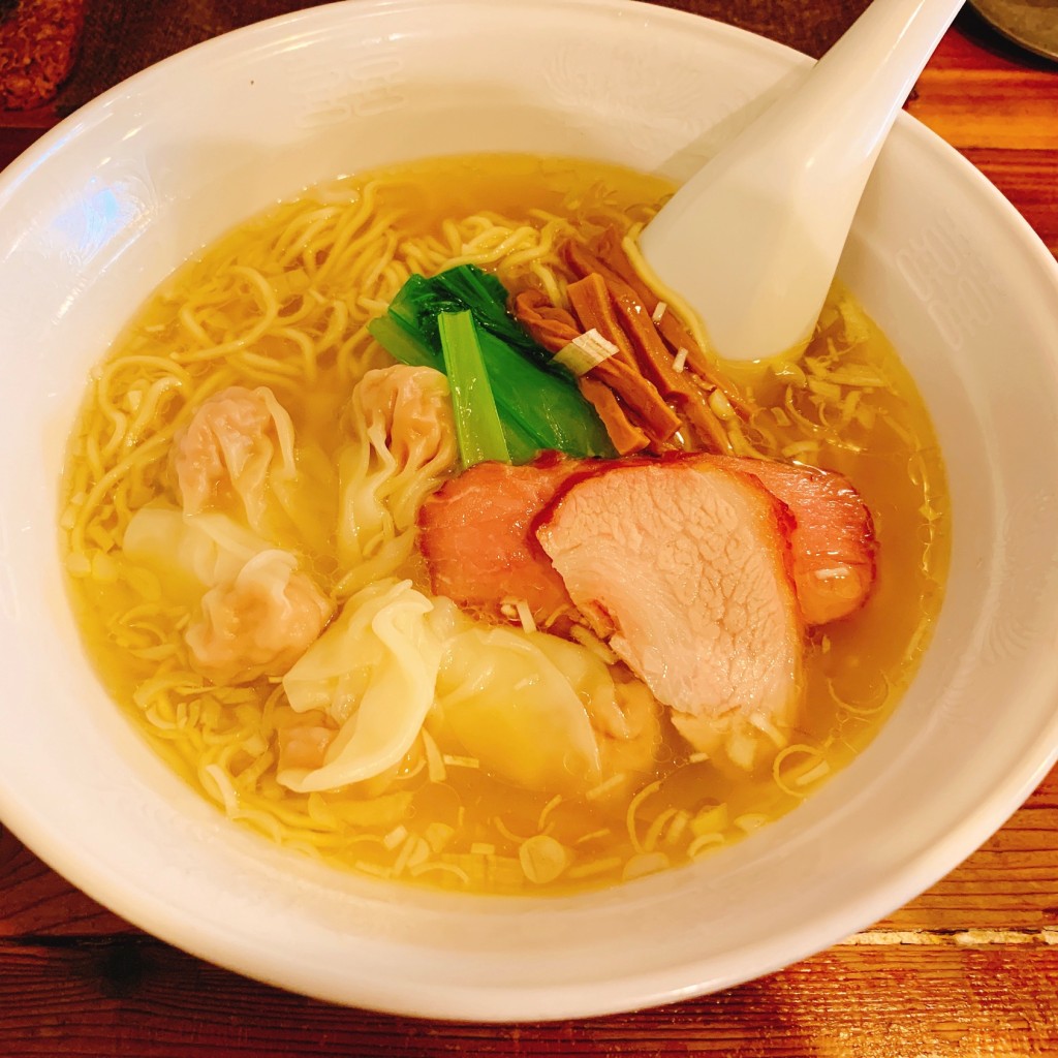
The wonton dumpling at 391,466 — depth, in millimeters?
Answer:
Approximately 222 millimeters
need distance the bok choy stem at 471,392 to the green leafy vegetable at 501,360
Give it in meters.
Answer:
Approximately 0.010 meters
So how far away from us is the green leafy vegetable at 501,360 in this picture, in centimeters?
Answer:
Approximately 23.5 centimeters
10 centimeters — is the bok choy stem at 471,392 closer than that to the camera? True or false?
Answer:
False
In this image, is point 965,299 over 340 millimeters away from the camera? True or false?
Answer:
False
